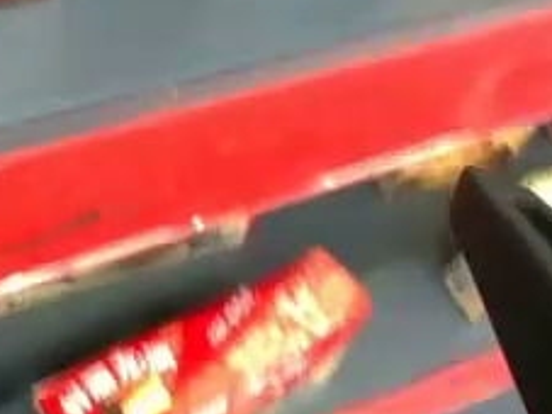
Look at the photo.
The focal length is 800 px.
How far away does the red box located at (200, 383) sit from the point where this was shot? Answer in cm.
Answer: 48.0
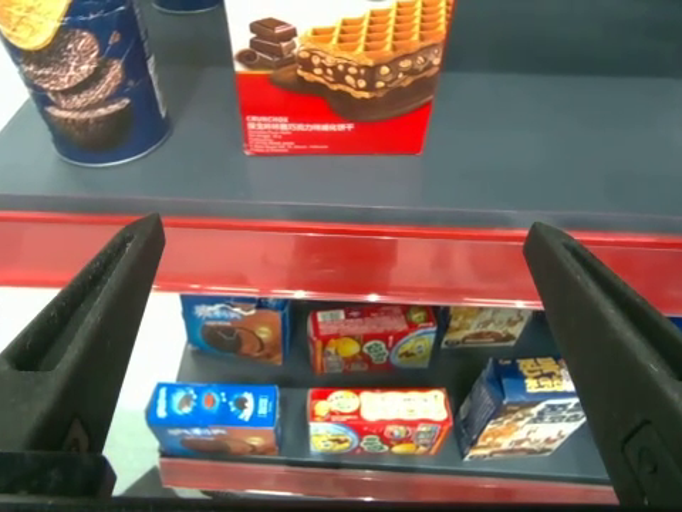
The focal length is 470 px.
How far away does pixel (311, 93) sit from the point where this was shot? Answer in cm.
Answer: 22.4
